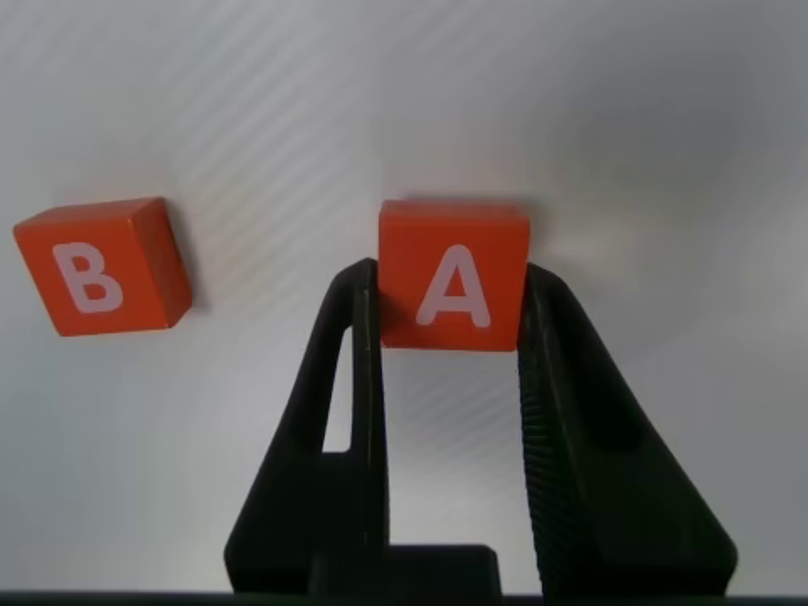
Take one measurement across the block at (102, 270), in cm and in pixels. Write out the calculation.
Physical size ≈ 3.1 cm
Edge pixels: (96, 204), (109, 331)
Size in pixels = √((109 - 96)² + (331 - 204)²) = 128 px
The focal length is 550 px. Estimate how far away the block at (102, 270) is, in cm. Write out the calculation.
Depth = focal length · physical size / size in pixels = 550 · 3.1 / 128 = 13.3 cm
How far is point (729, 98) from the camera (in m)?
0.116
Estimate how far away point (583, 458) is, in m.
0.074
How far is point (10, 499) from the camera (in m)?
0.181
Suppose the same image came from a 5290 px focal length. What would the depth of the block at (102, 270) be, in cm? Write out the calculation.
Depth = focal length · physical size / size in pixels = 5290 · 3.1 / 128 = 128.1 cm
